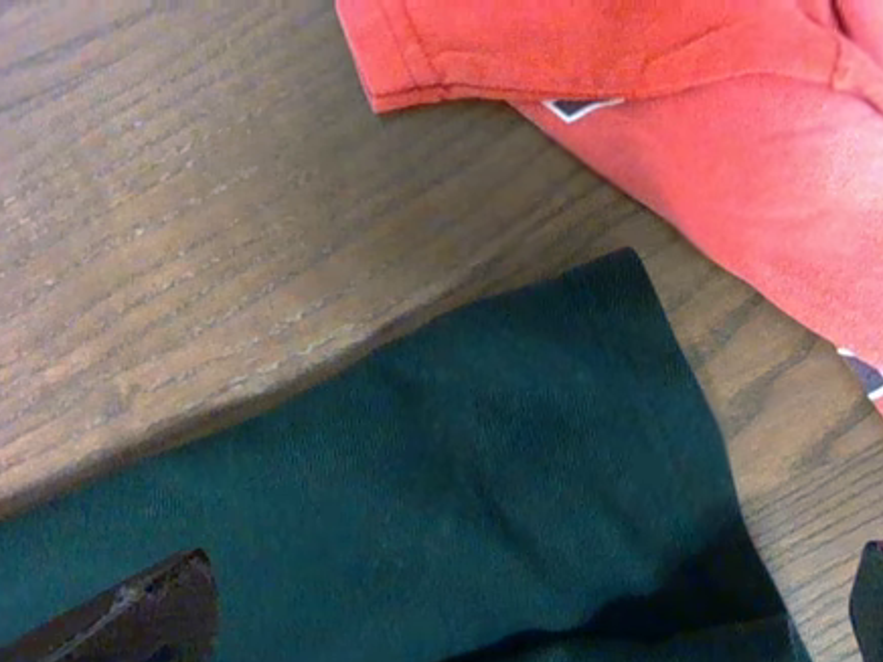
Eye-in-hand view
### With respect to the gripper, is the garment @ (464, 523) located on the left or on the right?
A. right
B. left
B.

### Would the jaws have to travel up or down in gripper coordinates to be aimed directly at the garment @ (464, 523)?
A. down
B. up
A.

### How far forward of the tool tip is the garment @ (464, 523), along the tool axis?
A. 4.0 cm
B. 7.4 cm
B.

